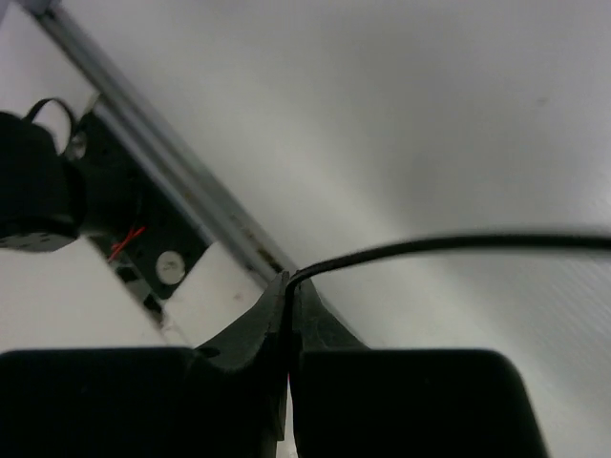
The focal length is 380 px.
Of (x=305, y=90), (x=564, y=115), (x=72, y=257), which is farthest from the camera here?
(x=72, y=257)

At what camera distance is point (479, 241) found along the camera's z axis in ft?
0.779

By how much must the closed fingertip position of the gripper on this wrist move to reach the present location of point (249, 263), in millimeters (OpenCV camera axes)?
(-42, 7, 157)

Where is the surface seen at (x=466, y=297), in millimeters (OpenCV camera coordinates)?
(102, 42, 242)

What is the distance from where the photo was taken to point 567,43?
21.6 cm

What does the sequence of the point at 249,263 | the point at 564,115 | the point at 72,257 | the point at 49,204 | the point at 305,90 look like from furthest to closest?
the point at 72,257 > the point at 249,263 > the point at 305,90 > the point at 49,204 > the point at 564,115

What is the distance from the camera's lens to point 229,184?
0.313m

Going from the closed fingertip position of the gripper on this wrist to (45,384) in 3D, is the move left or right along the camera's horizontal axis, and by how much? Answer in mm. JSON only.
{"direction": "left", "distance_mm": 17}

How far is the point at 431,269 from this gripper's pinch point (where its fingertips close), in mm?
134

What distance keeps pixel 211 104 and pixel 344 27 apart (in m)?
0.125

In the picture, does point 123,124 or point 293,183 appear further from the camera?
point 123,124

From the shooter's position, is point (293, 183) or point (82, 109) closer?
point (293, 183)

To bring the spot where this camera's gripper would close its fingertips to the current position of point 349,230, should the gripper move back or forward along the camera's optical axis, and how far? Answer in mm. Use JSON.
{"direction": "forward", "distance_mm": 123}

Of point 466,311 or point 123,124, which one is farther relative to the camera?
point 123,124

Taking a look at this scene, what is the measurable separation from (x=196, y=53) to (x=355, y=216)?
0.660ft

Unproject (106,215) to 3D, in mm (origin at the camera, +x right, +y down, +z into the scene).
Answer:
(-165, -14, 307)

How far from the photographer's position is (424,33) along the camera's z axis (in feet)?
0.814

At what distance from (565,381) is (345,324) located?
0.138 m

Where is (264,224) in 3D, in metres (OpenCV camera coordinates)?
(-0.034, -0.006, 0.301)

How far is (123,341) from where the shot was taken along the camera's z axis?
1.207 ft

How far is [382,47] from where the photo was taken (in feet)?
0.851

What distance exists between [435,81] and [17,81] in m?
0.450

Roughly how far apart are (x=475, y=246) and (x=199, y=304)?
0.735 ft

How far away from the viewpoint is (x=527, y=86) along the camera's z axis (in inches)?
8.86

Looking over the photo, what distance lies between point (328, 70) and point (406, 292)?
0.169 m

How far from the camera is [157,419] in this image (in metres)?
0.030

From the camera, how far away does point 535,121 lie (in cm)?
22.4
